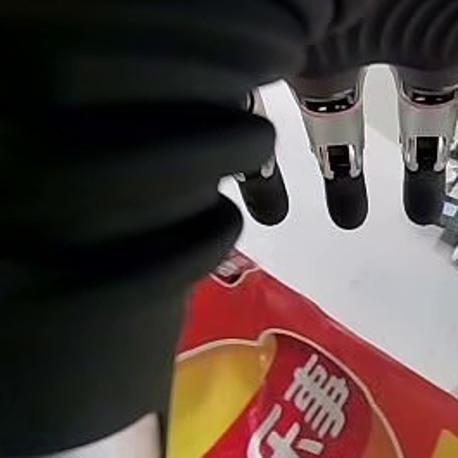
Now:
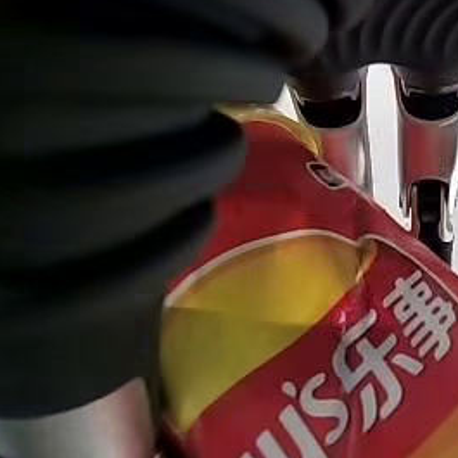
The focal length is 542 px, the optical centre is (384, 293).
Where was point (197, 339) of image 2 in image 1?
hidden
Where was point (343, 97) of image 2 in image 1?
on the gripper
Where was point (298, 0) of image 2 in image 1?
on the gripper
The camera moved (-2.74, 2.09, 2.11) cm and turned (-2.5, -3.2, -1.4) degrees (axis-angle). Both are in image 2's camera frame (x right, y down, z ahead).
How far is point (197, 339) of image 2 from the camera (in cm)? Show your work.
Match in image 1: hidden, so can't triangulate
Depth ≈ 9.9 cm
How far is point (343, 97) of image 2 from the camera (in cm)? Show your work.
Match in image 1: it moves with the camera, so can't triangulate
Depth ≈ 11.1 cm
